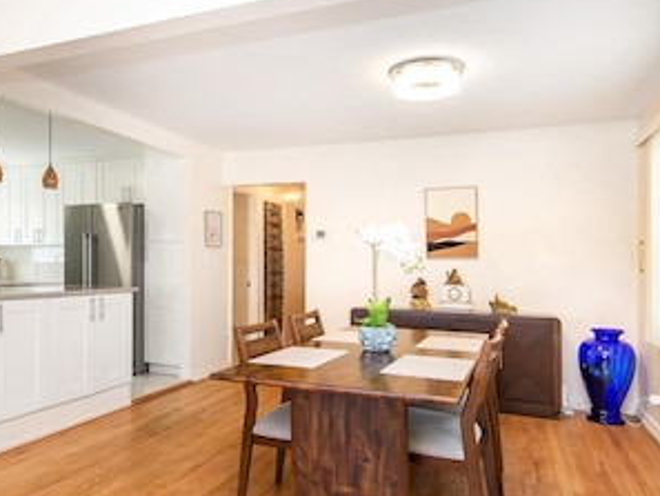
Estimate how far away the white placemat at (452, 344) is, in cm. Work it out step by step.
Edges: (417, 344), (483, 345)
True size ≈ 37.5 cm
Size in the image = √((483 − 417)² + (345 − 344)²) = 66 px
Focal length ≈ 500 px
Depth = focal length × true size ÷ size in the image = 500 × 37.5 ÷ 66 = 284.1 cm
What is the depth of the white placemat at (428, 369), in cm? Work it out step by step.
Edges: (384, 367), (470, 373)
True size ≈ 38.0 cm
Size in the image = √((470 − 384)² + (373 − 367)²) = 86 px
Depth = focal length × true size ÷ size in the image = 500 × 38.0 ÷ 86 = 220.9 cm
